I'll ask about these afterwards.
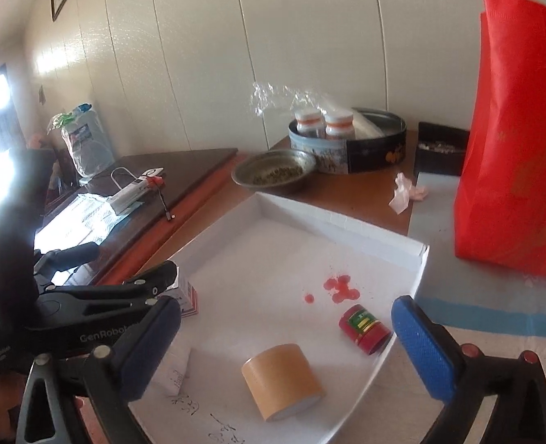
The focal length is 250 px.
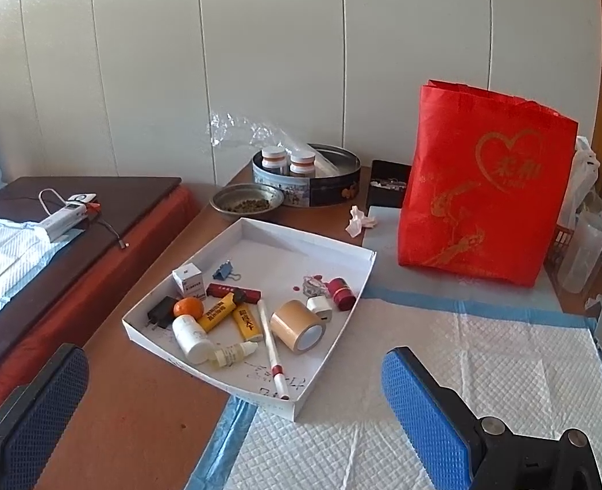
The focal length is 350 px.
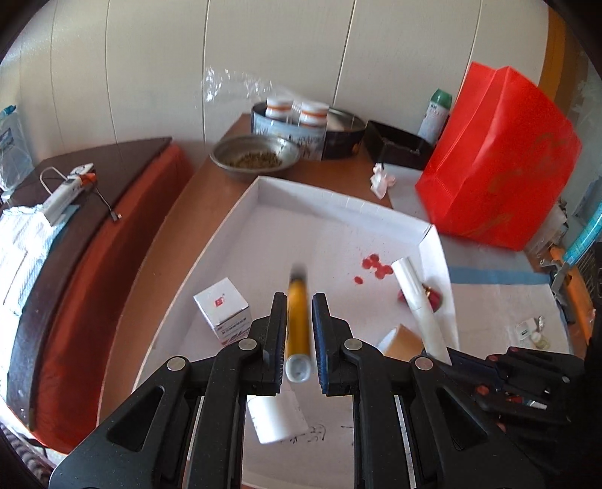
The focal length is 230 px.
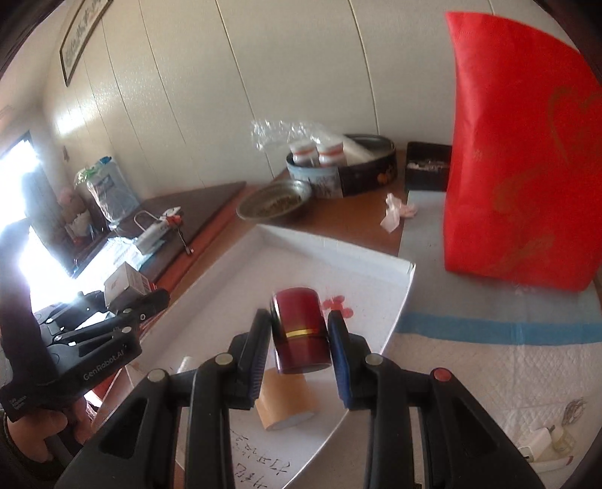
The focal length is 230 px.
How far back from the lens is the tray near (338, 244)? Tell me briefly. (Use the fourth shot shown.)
About 292 millimetres.
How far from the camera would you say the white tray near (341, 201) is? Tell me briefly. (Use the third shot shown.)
It's roughly 295 millimetres from the lens.
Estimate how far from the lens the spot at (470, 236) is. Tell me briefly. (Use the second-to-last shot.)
That's 307 millimetres.
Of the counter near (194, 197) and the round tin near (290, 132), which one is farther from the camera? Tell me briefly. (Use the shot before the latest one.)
That would be the round tin.
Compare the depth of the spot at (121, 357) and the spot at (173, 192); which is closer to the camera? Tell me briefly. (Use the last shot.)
The nearer one is the spot at (121, 357).
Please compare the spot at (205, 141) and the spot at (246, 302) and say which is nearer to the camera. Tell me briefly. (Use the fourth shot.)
The spot at (246, 302) is nearer the lens.
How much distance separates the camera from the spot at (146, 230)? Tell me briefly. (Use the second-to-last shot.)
The depth is 475 millimetres.
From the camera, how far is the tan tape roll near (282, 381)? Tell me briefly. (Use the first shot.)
Around 150 millimetres.
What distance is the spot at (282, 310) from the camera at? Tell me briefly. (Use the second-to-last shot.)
About 101 millimetres from the camera.
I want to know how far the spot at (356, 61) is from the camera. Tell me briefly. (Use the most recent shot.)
435 millimetres, roughly.
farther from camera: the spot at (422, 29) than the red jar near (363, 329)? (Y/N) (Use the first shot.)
Y
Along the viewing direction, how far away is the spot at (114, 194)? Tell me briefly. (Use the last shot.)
That's 1122 millimetres.
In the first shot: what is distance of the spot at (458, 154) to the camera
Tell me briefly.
330 millimetres.
